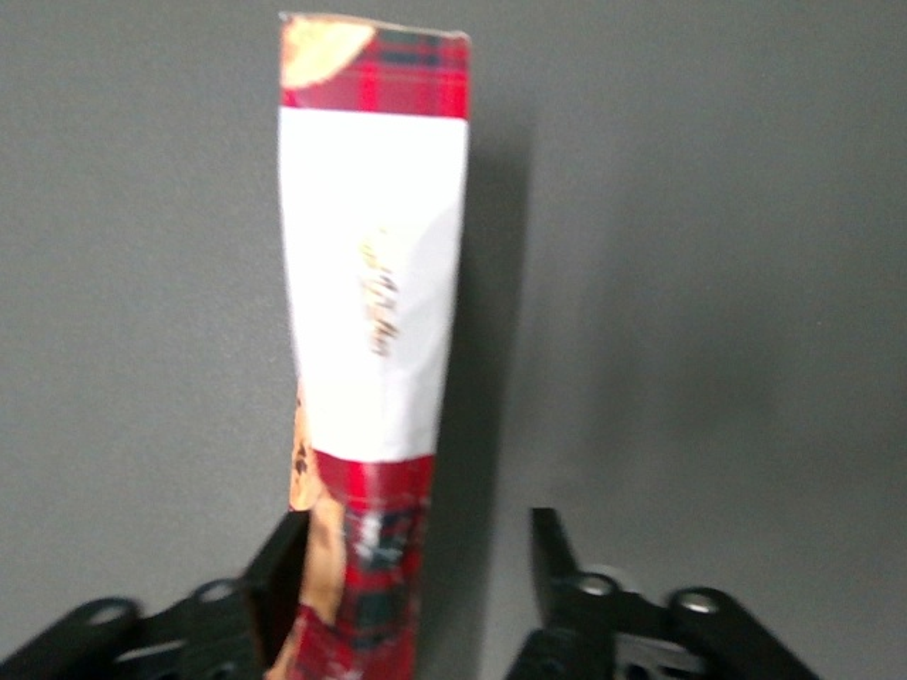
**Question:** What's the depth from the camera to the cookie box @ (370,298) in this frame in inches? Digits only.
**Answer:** 4.8

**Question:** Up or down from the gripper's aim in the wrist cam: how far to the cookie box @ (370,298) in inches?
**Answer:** up by 2.7

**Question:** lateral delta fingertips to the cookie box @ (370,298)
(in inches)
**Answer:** left by 0.3

